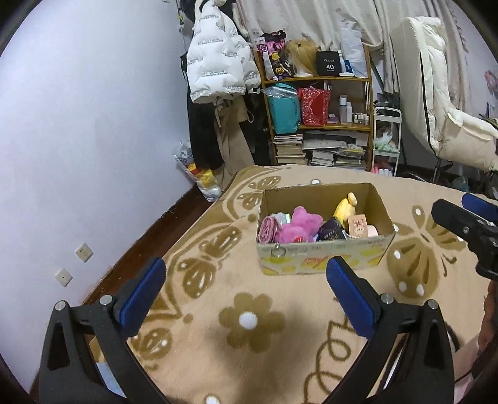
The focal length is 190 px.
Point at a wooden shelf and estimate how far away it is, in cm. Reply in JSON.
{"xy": [320, 124], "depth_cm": 109.5}
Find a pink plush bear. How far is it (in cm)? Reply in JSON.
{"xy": [297, 225], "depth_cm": 33.1}
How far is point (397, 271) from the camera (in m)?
0.288
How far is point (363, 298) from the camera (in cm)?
6.3
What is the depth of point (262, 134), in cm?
130.8
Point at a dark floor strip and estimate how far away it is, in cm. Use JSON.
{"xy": [149, 236], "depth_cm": 116.3}
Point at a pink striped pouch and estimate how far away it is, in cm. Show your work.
Location: (267, 227)
Edges: (261, 243), (275, 218)
Apparent span = sqrt((275 - 261)^2 + (243 - 218)^2) = 29 px
Actual span: about 4.7 cm
Distance from the camera = focal length * actual span / apparent span = 190 * 4.7 / 29 = 30.8 cm
